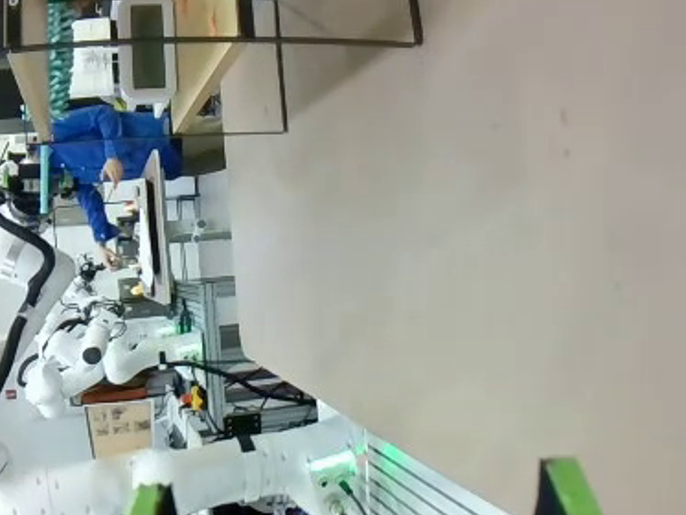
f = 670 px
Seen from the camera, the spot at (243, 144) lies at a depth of 120.4 centimetres.
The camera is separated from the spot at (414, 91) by 59.6 centimetres.
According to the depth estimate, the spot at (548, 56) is 40.9 centimetres from the camera.
